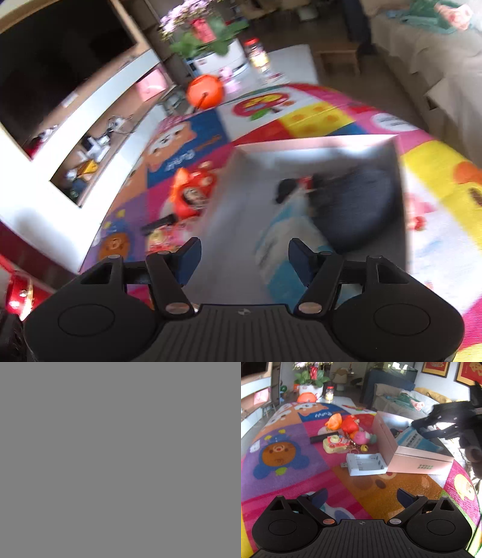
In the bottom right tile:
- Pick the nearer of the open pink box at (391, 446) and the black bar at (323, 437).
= open pink box
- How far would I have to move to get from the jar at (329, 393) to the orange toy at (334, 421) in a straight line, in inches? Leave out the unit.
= 35
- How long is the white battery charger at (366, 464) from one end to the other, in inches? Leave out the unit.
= 3
